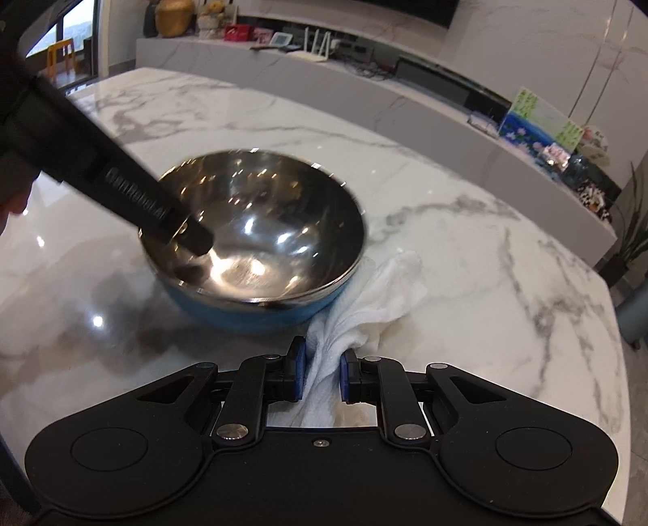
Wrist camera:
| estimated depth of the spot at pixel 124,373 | 14.8 cm. |
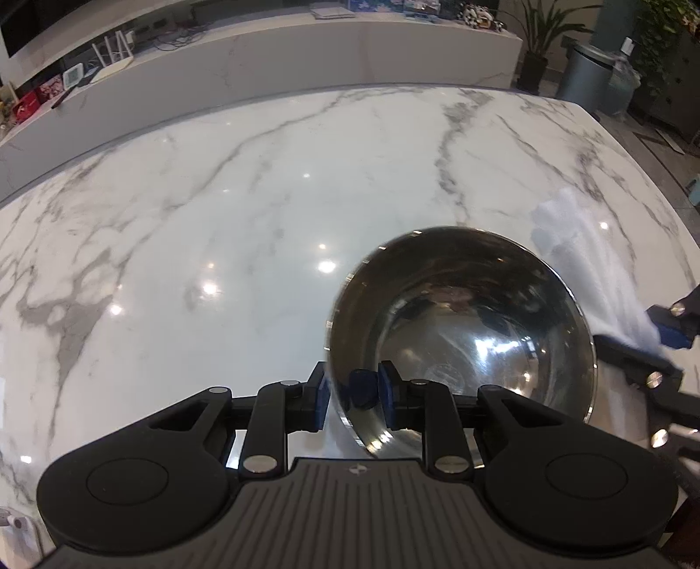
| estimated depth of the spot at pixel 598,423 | 17.2 cm. |
